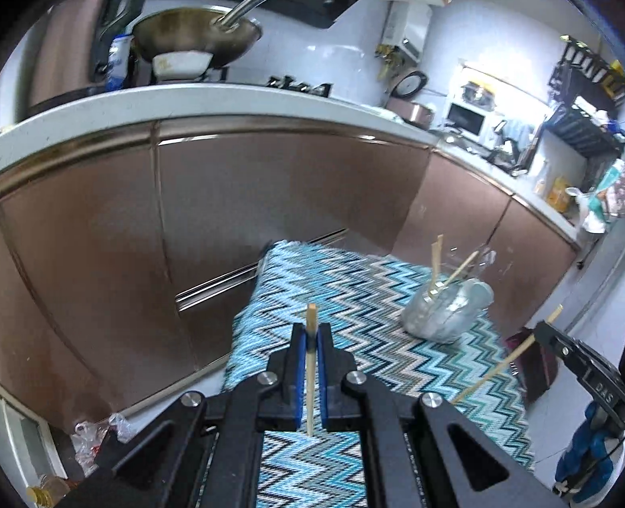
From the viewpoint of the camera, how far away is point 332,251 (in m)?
0.60

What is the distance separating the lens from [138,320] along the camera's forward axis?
0.38 meters

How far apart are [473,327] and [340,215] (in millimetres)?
488

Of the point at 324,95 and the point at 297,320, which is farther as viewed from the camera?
the point at 324,95

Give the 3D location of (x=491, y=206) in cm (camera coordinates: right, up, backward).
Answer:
(82.9, 23.2, -91.1)

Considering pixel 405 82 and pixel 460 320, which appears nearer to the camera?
pixel 460 320

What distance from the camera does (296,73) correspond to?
2.955 feet

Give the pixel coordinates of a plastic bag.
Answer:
(95, 432)

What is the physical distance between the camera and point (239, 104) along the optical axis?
30.8cm

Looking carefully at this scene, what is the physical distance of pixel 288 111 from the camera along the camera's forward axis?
0.38 meters

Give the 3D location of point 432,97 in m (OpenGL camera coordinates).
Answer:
(0.838, 1.118, -1.325)

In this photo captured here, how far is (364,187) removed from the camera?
74.7 centimetres

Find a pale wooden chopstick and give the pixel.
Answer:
[311,372]

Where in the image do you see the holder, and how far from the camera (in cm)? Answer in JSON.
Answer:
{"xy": [445, 316], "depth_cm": 38.9}

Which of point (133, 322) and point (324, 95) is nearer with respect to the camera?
point (133, 322)

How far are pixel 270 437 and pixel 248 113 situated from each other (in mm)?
463

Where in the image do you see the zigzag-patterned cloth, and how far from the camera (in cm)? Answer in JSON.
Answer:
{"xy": [355, 299], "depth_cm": 48.5}

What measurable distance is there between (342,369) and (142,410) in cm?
81.0

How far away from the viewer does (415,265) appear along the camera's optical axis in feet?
2.04

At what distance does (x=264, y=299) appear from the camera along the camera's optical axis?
1.439 ft

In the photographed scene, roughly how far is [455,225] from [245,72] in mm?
1168
